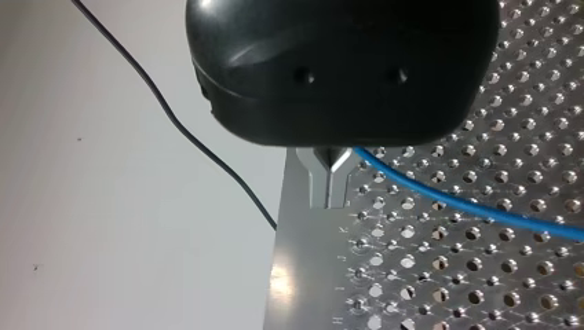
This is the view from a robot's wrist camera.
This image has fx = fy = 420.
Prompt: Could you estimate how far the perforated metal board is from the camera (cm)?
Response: 27.7 cm.

